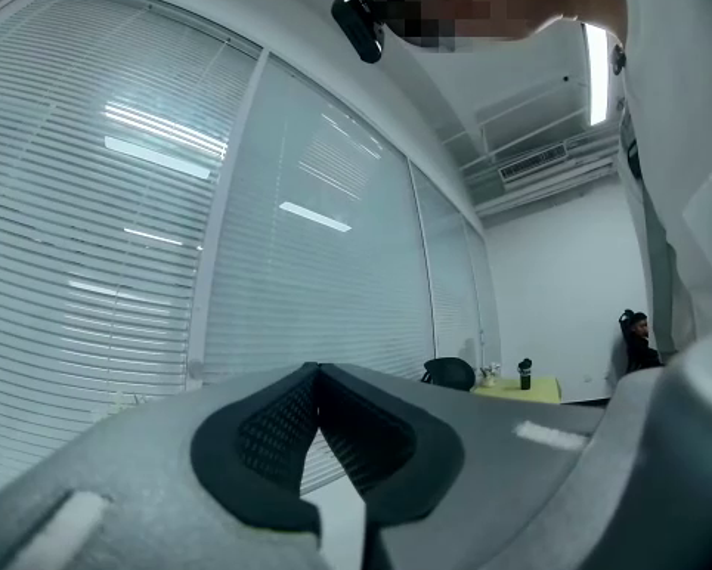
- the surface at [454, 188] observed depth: 2.26 meters
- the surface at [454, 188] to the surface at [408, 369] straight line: 2.10 meters
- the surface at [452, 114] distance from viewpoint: 2.21 meters
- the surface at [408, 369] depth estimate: 0.95 meters
